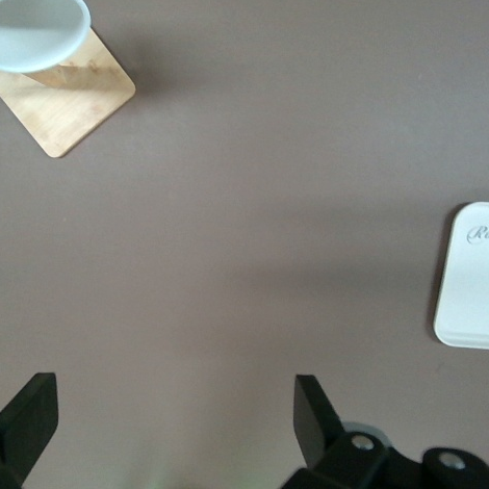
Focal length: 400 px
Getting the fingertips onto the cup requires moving 13 cm to the left, 21 cm up and 16 cm forward.
